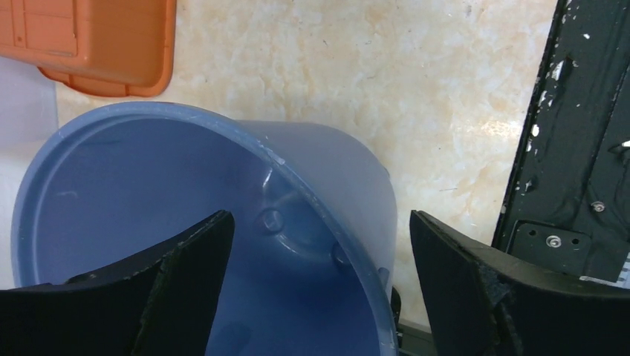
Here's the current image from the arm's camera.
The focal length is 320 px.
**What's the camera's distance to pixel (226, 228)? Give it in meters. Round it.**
0.13 meters

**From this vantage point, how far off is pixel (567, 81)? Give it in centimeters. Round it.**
31 centimeters

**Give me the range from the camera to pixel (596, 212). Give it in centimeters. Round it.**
33 centimeters

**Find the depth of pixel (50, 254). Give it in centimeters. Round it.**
22 centimeters

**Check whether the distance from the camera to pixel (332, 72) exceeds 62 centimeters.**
nope

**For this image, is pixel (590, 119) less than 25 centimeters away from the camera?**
nope

